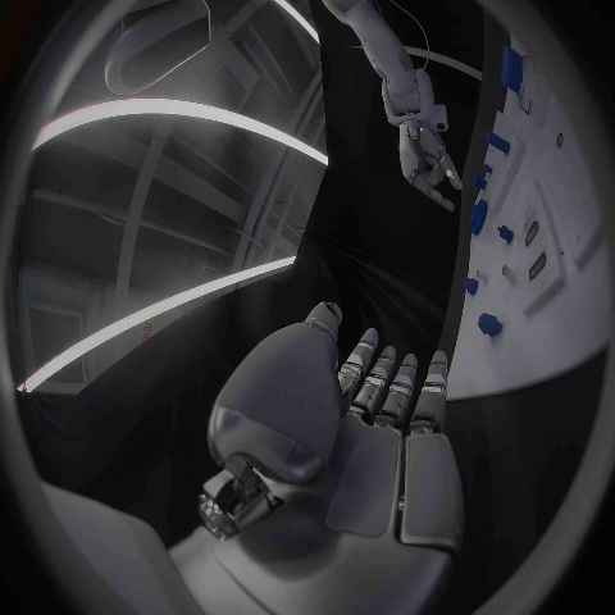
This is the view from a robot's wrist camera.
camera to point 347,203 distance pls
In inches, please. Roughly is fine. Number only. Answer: 54
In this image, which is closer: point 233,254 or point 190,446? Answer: point 190,446
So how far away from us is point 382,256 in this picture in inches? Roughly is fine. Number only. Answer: 47
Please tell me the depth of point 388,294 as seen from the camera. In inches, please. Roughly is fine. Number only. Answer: 42
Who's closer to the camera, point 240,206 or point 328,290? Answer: point 328,290
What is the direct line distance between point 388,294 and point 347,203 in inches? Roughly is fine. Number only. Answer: 29
